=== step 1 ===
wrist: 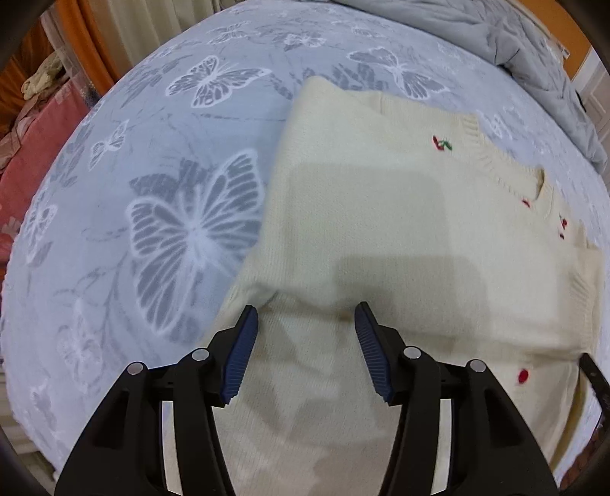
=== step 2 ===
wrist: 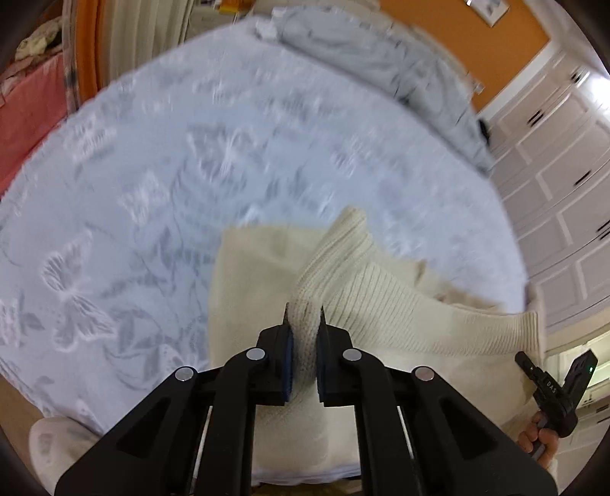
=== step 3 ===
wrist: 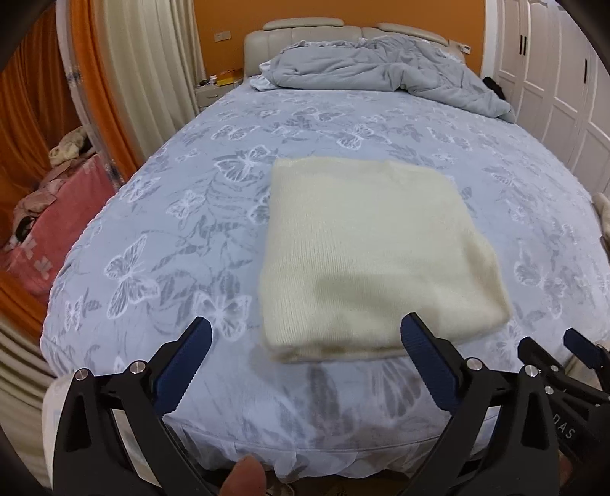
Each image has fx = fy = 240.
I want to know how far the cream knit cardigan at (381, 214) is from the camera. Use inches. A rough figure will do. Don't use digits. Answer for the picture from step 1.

Five inches.

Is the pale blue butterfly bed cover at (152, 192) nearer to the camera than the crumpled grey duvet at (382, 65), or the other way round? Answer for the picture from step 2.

The pale blue butterfly bed cover.

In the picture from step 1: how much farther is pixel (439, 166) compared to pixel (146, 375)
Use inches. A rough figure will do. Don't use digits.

Four inches.

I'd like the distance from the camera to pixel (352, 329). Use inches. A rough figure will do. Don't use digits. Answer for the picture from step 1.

Five inches.

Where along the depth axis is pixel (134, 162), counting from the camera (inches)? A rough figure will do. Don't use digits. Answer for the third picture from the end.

Seven inches.

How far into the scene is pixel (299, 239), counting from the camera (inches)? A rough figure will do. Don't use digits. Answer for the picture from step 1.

Five inches.

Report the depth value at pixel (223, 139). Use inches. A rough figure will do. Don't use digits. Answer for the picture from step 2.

Thirteen inches.

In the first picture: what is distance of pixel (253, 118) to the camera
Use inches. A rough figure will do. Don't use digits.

Seven inches.

